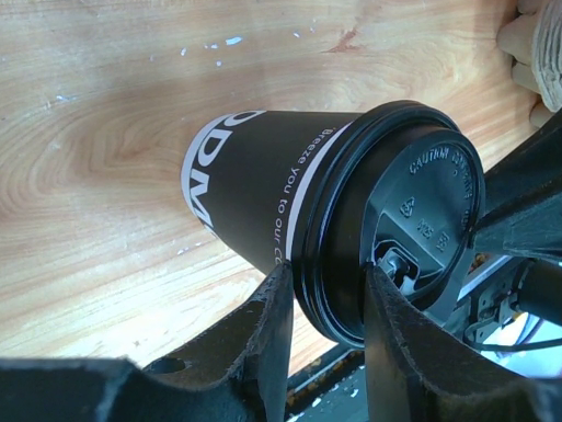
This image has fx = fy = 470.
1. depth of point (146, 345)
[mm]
The camera is 241 millimetres from point (146, 345).
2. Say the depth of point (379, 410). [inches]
3.8 inches, roughly.
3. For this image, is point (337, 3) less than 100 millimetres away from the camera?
nope
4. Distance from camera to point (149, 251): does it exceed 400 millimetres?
nope
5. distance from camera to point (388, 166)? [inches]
Maybe 5.4 inches.
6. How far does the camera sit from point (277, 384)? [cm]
Approximately 10.1 centimetres.
